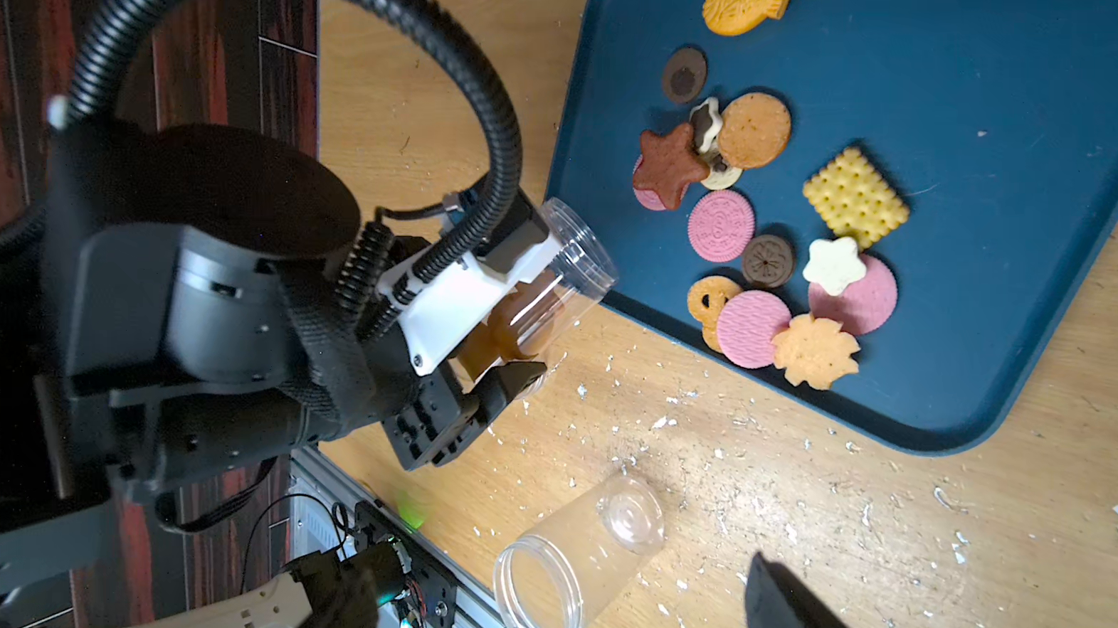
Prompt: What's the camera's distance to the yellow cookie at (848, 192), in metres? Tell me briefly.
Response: Looks like 0.258 m.

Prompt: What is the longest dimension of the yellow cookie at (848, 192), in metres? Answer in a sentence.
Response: It comes to about 0.045 m.

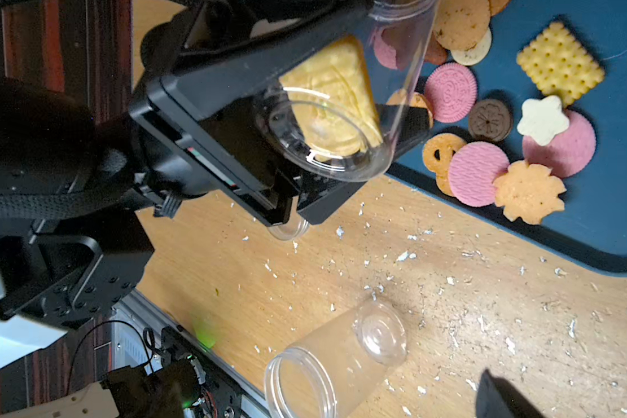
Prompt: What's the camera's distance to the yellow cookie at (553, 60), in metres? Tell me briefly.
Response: Looks like 0.246 m.

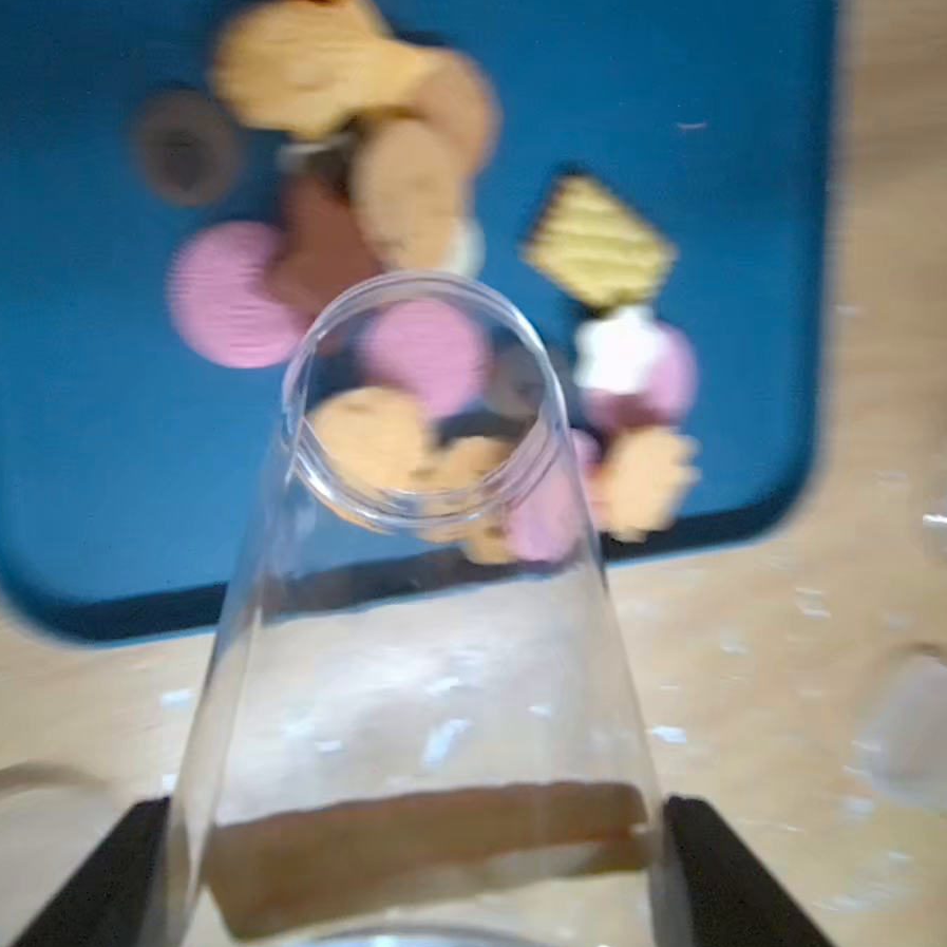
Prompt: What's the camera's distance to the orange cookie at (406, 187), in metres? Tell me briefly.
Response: Looks like 0.222 m.

